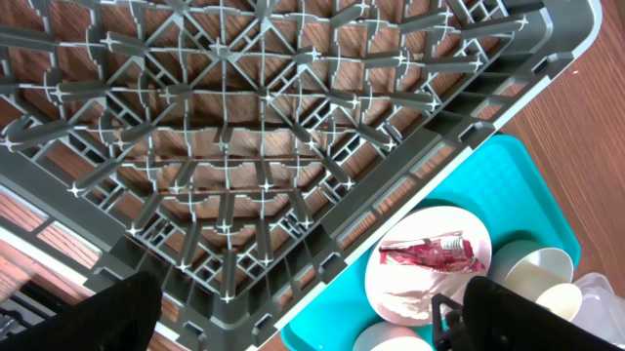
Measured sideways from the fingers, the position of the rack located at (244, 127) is seven centimetres to the left.
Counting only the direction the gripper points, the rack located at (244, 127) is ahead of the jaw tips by twenty-five centimetres.
